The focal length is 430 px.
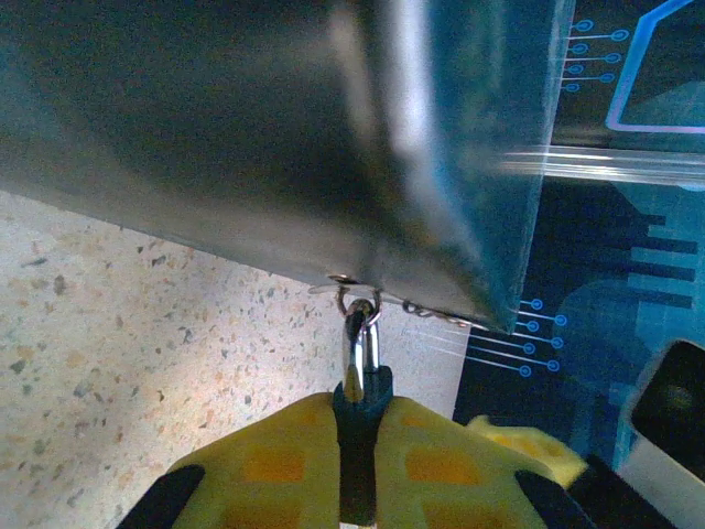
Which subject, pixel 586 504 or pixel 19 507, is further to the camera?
pixel 586 504

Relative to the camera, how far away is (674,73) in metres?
0.525

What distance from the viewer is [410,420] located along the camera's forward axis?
7.8 cm

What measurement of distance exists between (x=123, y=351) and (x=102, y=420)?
0.049 ft

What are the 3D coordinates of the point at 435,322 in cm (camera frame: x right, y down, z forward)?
(7.8, 5.5, 40.2)

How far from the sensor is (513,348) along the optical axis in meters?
0.701

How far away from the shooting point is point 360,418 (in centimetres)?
8.2

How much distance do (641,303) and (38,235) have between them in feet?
2.534

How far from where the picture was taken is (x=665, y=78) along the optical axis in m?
0.536

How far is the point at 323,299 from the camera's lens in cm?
17.7

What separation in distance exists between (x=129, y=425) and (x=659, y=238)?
791 millimetres

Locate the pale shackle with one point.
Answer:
[362,336]

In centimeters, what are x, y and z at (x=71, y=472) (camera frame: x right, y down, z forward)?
(-5.7, 4.2, 8.5)

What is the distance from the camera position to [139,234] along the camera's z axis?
9.1 cm

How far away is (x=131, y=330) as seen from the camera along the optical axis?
0.093 metres

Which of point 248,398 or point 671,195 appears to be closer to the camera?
point 248,398

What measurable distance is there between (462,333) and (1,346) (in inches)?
22.17

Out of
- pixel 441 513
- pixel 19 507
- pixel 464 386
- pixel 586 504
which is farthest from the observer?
pixel 464 386
